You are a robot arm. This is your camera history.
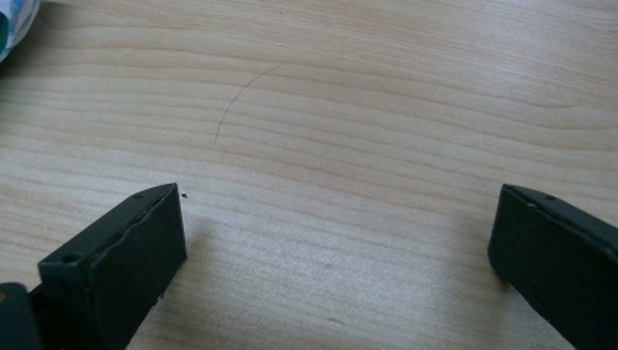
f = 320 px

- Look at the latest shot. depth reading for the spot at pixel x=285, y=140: 11 cm
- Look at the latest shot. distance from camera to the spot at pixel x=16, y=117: 12 cm
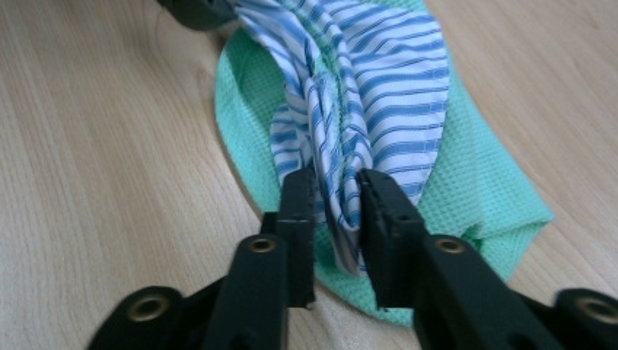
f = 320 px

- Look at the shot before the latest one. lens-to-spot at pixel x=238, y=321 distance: 9 cm
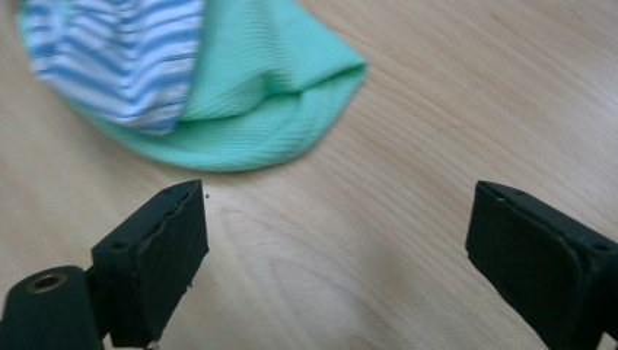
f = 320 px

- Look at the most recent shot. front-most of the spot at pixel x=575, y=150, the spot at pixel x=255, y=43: the spot at pixel x=255, y=43
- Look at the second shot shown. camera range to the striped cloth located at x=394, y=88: 13 cm
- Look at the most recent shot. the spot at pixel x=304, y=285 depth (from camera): 12 cm
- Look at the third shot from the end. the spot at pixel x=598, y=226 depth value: 6 cm
